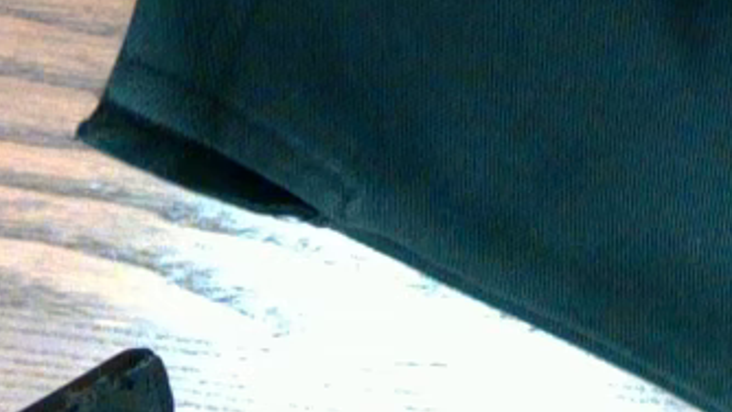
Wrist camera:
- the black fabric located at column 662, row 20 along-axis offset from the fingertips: 5.9 cm
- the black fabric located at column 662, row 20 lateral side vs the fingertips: Right
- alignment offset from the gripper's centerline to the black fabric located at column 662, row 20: Right 3.7 cm, up 3.2 cm
